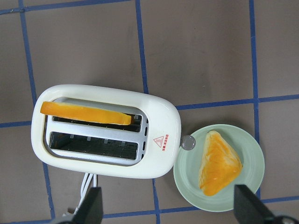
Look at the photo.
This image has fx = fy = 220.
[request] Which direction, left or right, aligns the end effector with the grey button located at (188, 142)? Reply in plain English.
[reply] Relative to the end effector, the grey button located at (188, 142) falls on the right.
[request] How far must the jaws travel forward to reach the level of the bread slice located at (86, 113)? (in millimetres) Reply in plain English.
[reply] Measured along the approach axis, the fingertips are short of the bread slice located at (86, 113) by 83 mm.
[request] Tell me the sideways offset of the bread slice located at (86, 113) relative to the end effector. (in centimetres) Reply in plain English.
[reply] Taken left-right from the claw, the bread slice located at (86, 113) is located 8.2 cm to the left.
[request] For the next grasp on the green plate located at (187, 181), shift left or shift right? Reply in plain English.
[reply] Relative to my fingers, the green plate located at (187, 181) is on my right.
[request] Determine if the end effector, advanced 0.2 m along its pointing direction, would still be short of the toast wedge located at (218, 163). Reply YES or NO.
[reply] YES
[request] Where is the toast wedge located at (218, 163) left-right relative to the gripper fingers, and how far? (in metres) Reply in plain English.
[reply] The left/right displacement of the toast wedge located at (218, 163) relative to the tool tip is 0.127 m to the right.
